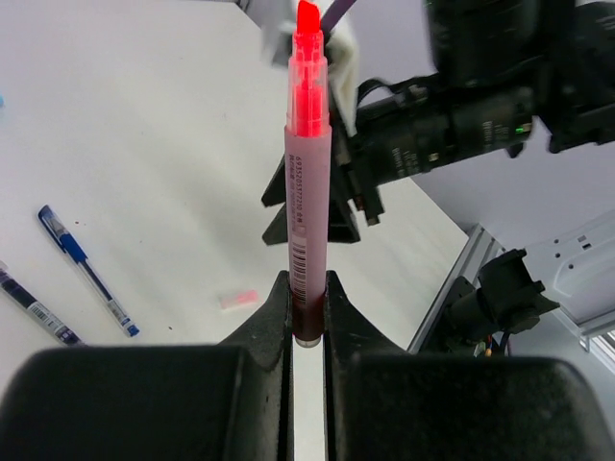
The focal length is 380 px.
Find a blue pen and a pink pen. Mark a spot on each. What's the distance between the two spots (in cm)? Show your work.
Blue pen: at (48, 218), depth ≈ 34.3 cm
Pink pen: at (308, 129), depth ≈ 7.9 cm
Offset across the image ≈ 24.3 cm
Depth offset = 34.3 - 7.9 = 26.4 cm
Total distance = √(offset across the image² + depth offset²) = √(24.3² + 26.4²) = 35.9 cm
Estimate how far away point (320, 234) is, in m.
0.10
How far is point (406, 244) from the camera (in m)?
0.62
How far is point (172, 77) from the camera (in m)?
0.56
